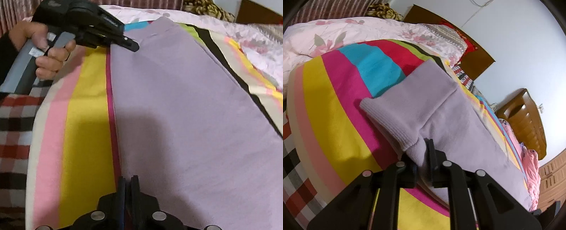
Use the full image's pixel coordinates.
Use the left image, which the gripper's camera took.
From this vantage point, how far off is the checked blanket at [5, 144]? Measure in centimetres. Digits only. 32.9
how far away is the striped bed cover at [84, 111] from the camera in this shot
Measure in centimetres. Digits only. 18.3
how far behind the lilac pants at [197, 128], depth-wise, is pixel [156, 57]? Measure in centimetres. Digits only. 7.5
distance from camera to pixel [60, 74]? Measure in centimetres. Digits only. 24.5
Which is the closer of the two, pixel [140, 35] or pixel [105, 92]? pixel [105, 92]
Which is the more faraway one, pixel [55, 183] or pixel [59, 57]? pixel [59, 57]
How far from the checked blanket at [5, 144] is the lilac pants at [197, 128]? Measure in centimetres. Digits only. 42.5
